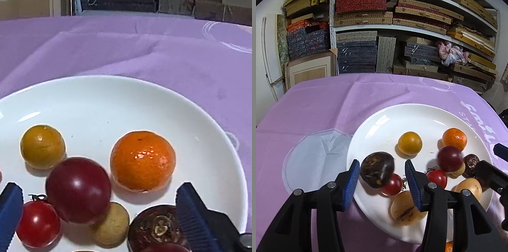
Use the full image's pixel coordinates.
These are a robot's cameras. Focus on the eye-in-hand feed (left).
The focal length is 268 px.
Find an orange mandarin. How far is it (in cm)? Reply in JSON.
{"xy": [143, 160], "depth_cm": 17.6}
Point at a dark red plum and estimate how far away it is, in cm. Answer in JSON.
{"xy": [78, 189], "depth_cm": 13.8}
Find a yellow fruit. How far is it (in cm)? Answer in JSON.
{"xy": [42, 147], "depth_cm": 21.1}
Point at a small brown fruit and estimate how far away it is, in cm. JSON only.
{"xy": [156, 227], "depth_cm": 15.1}
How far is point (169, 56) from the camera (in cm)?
37.5
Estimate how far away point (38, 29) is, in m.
0.54
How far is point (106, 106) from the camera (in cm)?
27.2
